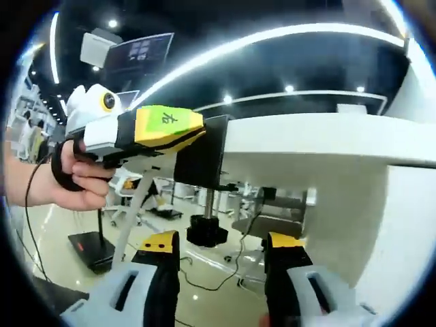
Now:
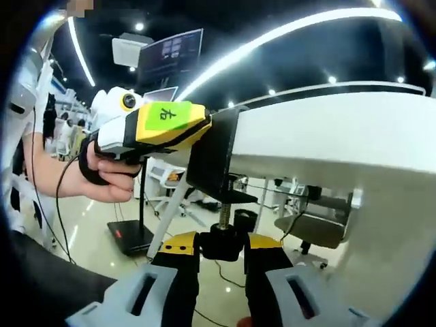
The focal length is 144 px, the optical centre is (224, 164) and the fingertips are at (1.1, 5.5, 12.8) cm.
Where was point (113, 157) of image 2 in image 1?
[94, 159]
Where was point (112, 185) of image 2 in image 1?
[87, 191]
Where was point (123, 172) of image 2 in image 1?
[99, 177]
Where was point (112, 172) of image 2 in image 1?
[87, 176]
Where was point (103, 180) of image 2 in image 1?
[76, 185]
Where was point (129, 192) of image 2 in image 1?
[104, 198]
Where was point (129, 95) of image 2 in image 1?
[109, 94]
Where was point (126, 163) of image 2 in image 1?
[104, 167]
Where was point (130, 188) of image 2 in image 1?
[105, 194]
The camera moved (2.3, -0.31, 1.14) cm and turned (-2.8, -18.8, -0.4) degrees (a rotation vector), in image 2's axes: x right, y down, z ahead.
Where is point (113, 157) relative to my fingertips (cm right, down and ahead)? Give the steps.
Same point in image 1: (94, 159)
Lens distortion: too large to triangulate
Depth by eye ≈ 13.5 cm
Right of the camera ≈ -13.4 cm
Down from the camera ≈ -0.9 cm
From the fingertips = (right, down, depth) − fingertips = (-13.4, -0.9, 13.5) − (1.1, 5.5, 12.8) = (-14.5, -6.4, 0.7) cm
Would the fingertips close on that exact spot? no
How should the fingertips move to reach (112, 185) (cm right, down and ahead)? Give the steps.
Same point in image 1: (87, 191)
Lens distortion: too large to triangulate
Depth by eye ≈ 14.8 cm
Right of the camera ≈ -15.0 cm
Down from the camera ≈ 2.9 cm
From the fingertips = (right, down, depth) − fingertips = (-15.0, 2.9, 14.8) − (1.1, 5.5, 12.8) = (-16.1, -2.6, 2.0) cm
Would the fingertips close on that exact spot? no
